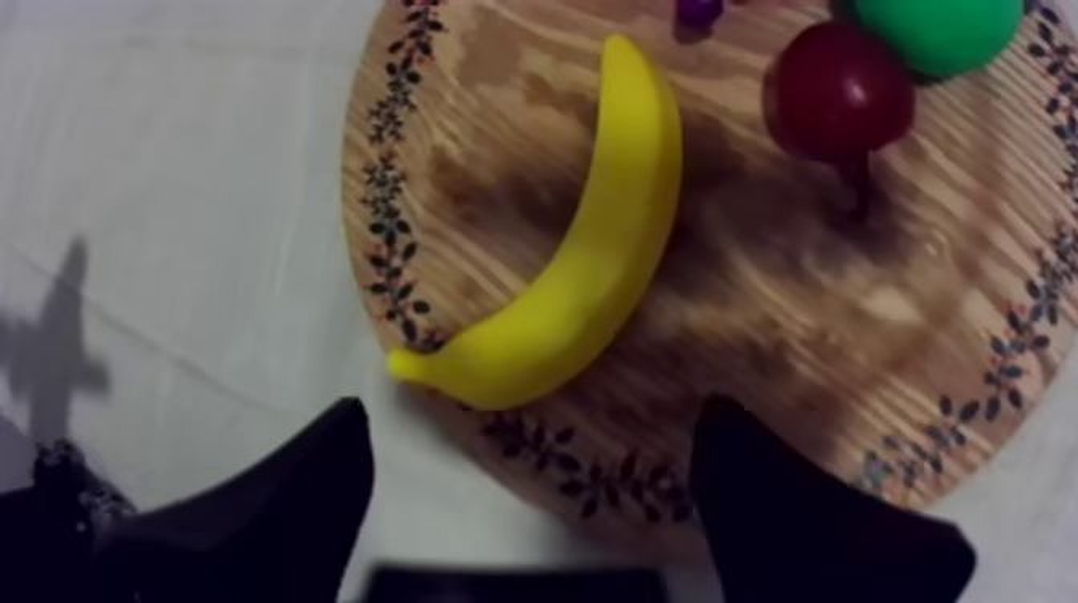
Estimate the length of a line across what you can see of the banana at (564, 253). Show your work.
True size ≈ 12.6 cm
Edge pixels: (463, 401), (673, 98)
Apparent size = sqrt((673 - 463)^2 + (401 - 98)^2) = 369 px
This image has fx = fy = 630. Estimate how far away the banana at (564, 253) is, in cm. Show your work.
Depth = focal length * true size / apparent size = 630 * 12.6 / 369 = 21.5 cm
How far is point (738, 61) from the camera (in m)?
0.21
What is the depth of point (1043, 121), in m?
0.17
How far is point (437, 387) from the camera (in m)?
0.22
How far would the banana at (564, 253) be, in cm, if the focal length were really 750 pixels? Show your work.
Depth = focal length * true size / apparent size = 750 * 12.6 / 369 = 25.6 cm
